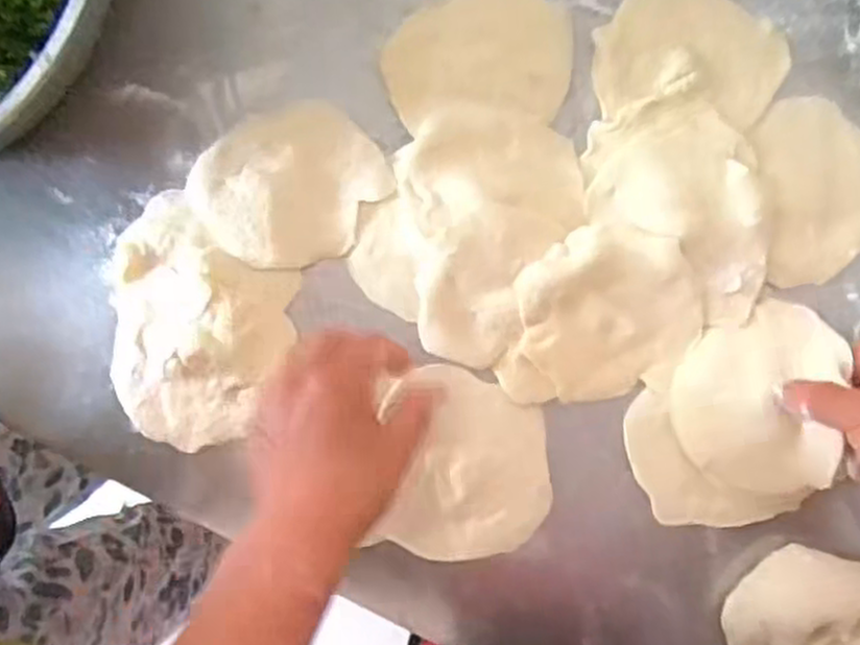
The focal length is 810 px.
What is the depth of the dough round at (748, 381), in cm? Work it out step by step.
Edge pixels: (767, 298), (767, 493)
Actual size ~ 11.0 cm
Size in pixels = 493 - 298 = 195 px
Depth = focal length * actual size / size in pixels = 810 * 11.0 / 195 = 45.7 cm
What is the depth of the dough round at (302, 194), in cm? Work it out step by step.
Edge pixels: (218, 246), (367, 136)
Actual size ~ 11.2 cm
Size in pixels = sqrt((367 - 218)**2 + (246 - 136)**2) = 185 px
Depth = focal length * actual size / size in pixels = 810 * 11.2 / 185 = 49.0 cm
